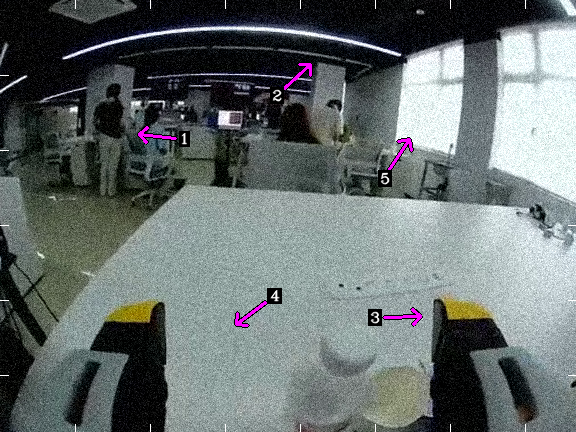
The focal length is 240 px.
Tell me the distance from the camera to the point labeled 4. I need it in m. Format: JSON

{"value_m": 0.326}

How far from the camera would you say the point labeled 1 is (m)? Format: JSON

{"value_m": 2.285}

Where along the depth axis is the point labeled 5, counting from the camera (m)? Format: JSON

{"value_m": 3.663}

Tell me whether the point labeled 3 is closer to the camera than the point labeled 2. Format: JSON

{"value": true}

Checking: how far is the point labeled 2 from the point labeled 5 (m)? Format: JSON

{"value_m": 3.081}

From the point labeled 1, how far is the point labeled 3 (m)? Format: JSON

{"value_m": 2.971}

